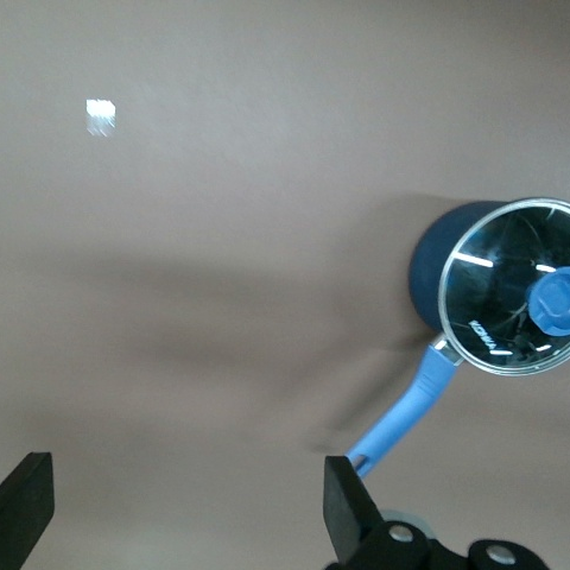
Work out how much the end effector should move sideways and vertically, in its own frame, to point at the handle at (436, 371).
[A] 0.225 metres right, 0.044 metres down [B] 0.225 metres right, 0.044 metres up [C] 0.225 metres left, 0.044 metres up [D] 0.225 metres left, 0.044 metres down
A
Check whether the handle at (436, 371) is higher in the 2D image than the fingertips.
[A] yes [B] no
A
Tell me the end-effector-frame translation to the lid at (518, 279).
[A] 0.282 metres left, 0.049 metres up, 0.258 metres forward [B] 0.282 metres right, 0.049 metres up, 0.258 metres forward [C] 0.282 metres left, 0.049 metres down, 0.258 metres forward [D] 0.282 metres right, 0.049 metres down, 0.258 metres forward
B
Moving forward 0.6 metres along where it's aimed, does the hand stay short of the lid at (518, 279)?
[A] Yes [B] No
B
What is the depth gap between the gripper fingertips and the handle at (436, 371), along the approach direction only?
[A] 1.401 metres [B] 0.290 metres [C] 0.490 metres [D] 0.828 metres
B
